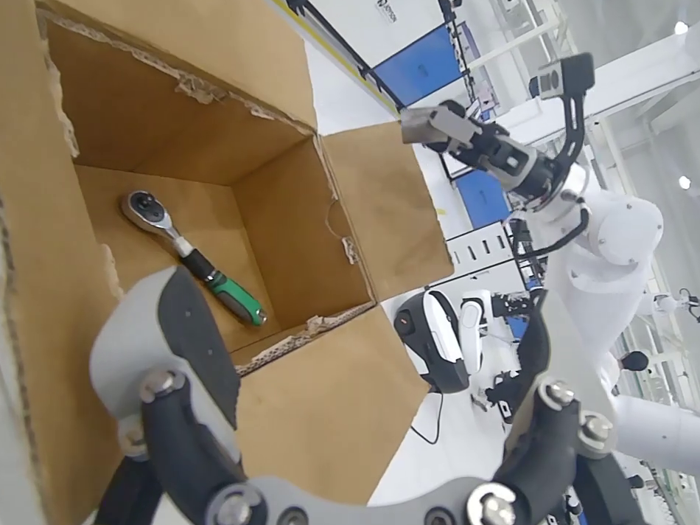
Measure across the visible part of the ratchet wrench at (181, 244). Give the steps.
Actual size ≈ 20.6 cm
Edges: (127, 195), (266, 320)
Size in the image = √((266 − 127)² + (320 − 195)²) = 187 px
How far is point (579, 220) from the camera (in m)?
0.392
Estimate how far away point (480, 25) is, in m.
5.793
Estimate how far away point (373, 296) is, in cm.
43.5
